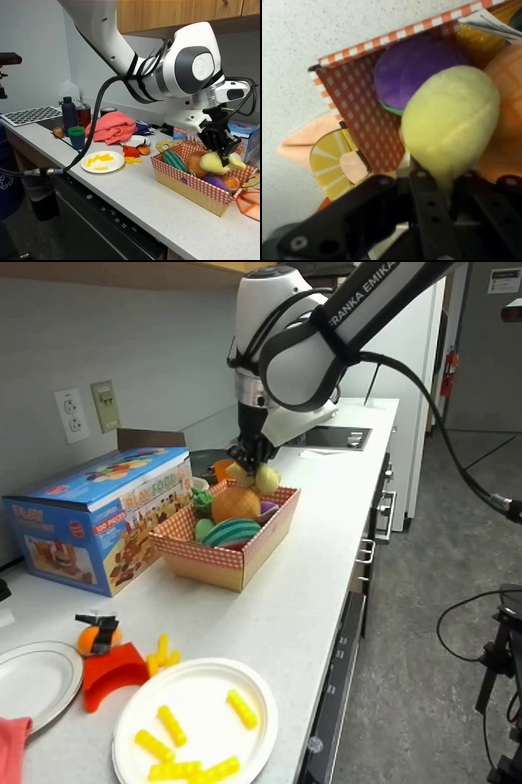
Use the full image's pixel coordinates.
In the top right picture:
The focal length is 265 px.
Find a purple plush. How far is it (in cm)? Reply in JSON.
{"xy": [409, 72], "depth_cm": 20.2}
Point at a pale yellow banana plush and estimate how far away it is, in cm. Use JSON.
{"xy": [451, 116], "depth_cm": 13.1}
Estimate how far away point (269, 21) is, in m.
0.263
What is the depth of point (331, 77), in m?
0.195
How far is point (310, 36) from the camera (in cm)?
26.6
